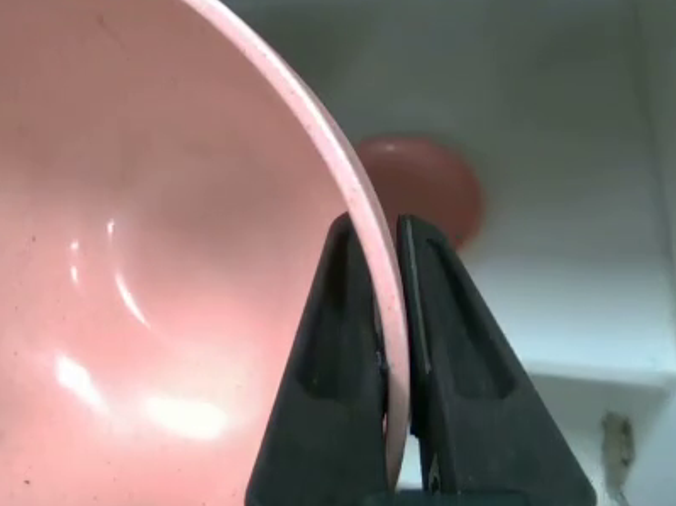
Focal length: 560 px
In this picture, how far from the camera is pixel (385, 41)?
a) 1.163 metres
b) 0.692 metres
b

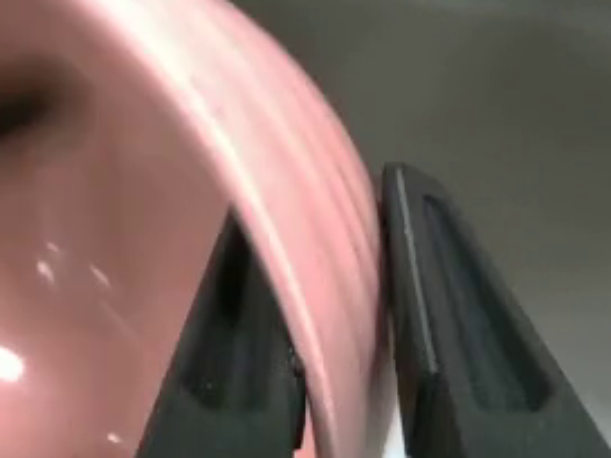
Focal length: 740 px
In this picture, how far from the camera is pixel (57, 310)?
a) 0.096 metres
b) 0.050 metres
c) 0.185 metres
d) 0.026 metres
c

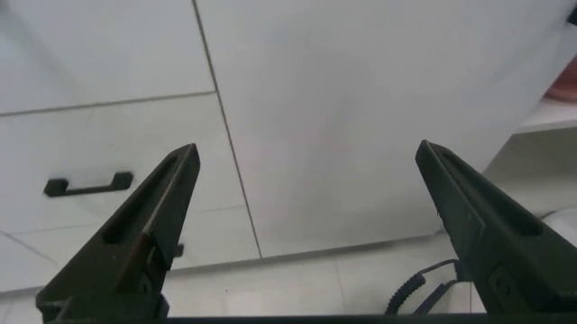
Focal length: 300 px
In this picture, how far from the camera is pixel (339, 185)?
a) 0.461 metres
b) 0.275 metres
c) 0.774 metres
a

